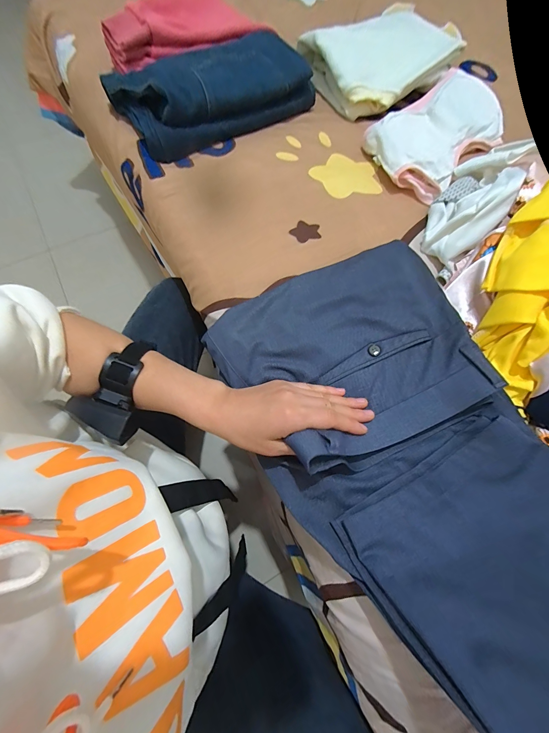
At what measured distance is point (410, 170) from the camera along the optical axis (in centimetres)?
46.3

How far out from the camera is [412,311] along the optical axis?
365 millimetres

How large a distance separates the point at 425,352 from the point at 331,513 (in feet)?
0.68

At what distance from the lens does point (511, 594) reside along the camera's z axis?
0.23 metres

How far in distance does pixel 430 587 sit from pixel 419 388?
18.2cm

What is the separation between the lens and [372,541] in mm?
285

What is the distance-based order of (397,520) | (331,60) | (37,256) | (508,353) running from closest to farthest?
(397,520), (508,353), (331,60), (37,256)

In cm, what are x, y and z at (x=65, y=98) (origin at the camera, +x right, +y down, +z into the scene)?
(-53.2, -68.2, 73.4)

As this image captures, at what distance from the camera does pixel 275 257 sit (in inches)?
16.57

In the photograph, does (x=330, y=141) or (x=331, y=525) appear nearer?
(x=331, y=525)

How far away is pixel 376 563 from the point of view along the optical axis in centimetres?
27.2

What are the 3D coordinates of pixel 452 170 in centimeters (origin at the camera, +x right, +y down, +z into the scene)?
(28.9, -31.8, 48.2)

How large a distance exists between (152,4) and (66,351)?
2.295ft

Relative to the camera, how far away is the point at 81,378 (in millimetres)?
301

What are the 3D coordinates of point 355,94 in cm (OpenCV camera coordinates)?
(14.1, -47.5, 51.3)

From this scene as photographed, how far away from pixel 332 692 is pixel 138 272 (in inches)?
48.79

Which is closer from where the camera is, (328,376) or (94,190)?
(328,376)

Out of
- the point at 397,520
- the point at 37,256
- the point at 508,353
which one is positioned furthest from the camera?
the point at 37,256

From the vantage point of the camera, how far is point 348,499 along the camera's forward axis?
313 millimetres

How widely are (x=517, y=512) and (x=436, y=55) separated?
2.419 ft

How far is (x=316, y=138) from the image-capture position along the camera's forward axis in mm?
523

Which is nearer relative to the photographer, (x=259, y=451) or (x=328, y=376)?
(x=259, y=451)

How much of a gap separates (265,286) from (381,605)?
14.16 inches
